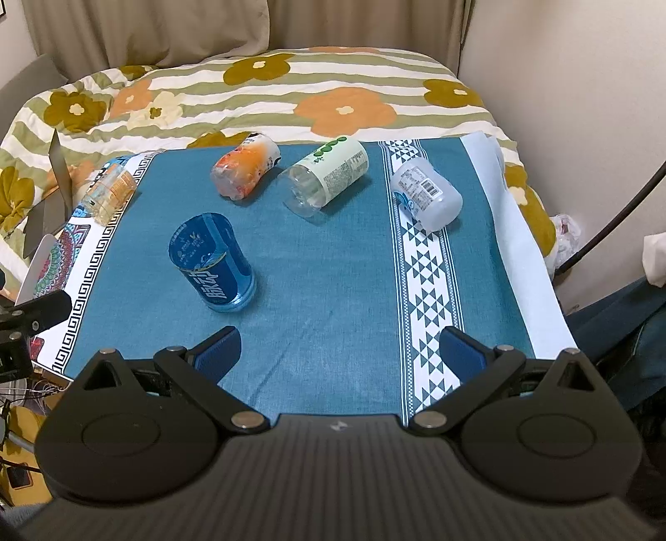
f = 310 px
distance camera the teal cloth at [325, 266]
~34.0 cm
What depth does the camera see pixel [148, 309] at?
~30.8 cm
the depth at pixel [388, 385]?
~27.0 cm
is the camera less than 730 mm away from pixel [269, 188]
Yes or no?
yes
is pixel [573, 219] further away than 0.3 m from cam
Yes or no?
yes
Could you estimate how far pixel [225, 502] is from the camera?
~3.4 cm
